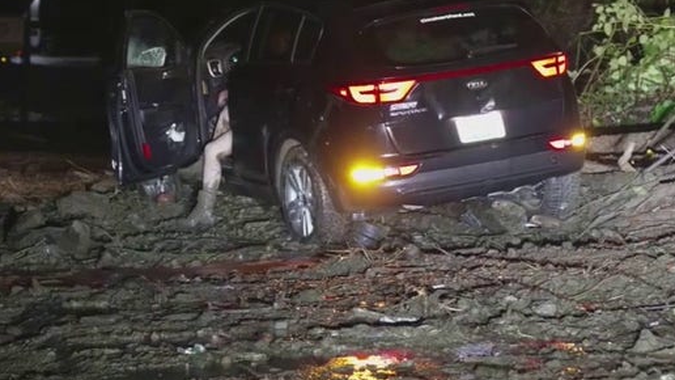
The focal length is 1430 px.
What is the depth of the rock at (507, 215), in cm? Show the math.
Edges: (494, 215), (528, 215)
Actual size ≈ 21.9 cm
Size in pixels = 528 - 494 = 34 px
Depth = focal length × actual size / size in pixels = 1430 × 21.9 / 34 = 921.1 cm
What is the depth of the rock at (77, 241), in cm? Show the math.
Edges: (77, 219), (77, 259)
Actual size ≈ 26.3 cm
Size in pixels = 259 - 219 = 40 px
Depth = focal length × actual size / size in pixels = 1430 × 26.3 / 40 = 940.2 cm
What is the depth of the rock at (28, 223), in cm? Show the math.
Edges: (8, 230), (45, 215)
Actual size ≈ 28.4 cm
Size in pixels = √((45 - 8)² + (230 - 215)²) = 40 px
Depth = focal length × actual size / size in pixels = 1430 × 28.4 / 40 = 1015.3 cm
